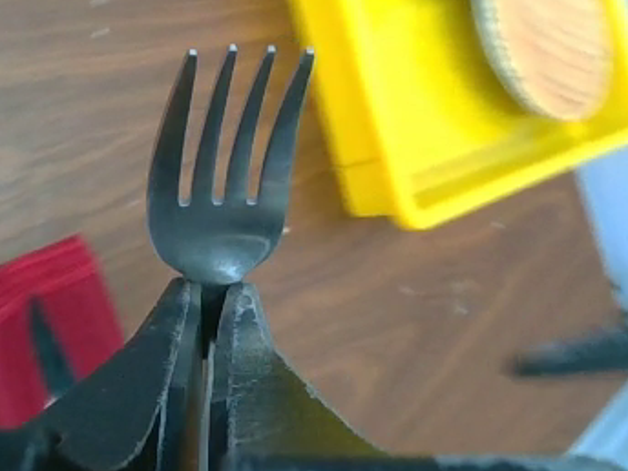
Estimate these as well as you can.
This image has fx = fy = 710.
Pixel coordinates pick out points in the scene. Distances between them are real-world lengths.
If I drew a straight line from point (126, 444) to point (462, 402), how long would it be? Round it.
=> 0.52m
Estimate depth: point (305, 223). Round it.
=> 0.47m
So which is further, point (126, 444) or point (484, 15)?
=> point (484, 15)
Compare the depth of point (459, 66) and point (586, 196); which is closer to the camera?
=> point (459, 66)
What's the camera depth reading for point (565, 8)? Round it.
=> 0.64m
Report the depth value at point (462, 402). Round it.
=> 0.56m
